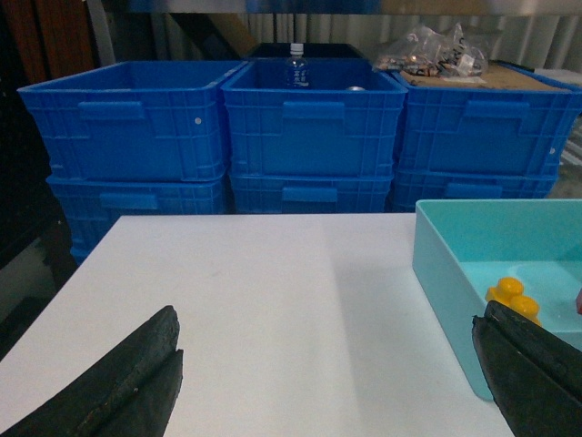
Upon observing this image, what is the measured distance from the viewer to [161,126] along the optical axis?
58.9cm

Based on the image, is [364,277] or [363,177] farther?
[363,177]

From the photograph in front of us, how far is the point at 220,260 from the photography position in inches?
21.35

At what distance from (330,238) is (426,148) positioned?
266 millimetres

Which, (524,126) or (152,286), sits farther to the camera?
(524,126)

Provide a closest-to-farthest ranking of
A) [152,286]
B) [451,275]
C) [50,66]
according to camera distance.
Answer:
[451,275] < [152,286] < [50,66]

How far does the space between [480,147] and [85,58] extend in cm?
91.7

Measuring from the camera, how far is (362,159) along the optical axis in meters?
0.662

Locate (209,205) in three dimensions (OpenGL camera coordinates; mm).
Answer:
(-163, 42, -664)

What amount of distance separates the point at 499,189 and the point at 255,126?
472 millimetres

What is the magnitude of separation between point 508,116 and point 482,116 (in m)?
0.041

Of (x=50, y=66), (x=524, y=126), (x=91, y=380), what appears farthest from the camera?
(x=50, y=66)

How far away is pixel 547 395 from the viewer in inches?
3.03

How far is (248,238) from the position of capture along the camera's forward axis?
0.591m

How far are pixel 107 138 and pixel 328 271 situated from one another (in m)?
0.422

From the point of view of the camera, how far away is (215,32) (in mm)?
1315

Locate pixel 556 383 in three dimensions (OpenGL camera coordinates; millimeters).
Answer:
(52, -32, -75)

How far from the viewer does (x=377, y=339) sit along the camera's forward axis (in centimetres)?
41.2

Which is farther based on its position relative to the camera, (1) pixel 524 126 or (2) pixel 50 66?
(2) pixel 50 66

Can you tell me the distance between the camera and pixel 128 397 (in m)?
0.075

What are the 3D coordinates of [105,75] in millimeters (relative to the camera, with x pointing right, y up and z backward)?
(-412, 327, -775)

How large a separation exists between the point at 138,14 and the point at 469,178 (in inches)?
41.81

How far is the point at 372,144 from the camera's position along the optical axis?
0.649 metres
